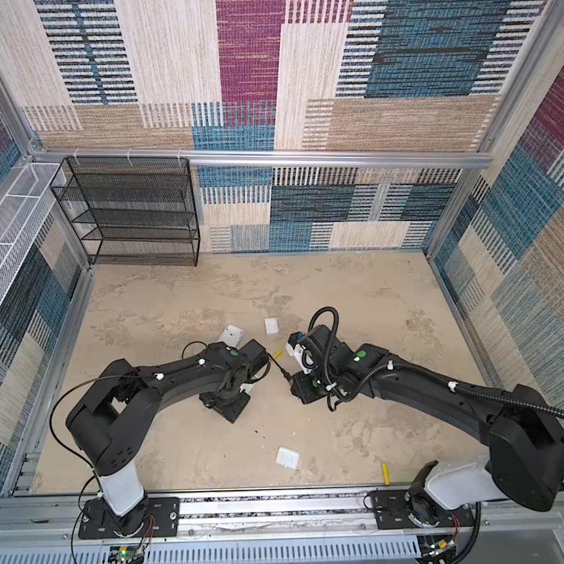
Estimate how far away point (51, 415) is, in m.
0.46
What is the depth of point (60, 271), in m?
1.12
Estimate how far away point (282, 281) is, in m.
1.17
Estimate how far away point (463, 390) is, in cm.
49.5
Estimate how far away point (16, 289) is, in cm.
90.1
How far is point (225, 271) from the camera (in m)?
1.20
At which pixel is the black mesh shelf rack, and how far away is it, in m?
(125, 212), 1.125 m
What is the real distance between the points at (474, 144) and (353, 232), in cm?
40.7
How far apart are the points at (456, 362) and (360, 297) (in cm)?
31.2
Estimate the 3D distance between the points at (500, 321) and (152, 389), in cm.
92.5
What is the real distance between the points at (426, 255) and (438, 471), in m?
0.81
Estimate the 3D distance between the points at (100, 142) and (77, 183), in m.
0.14
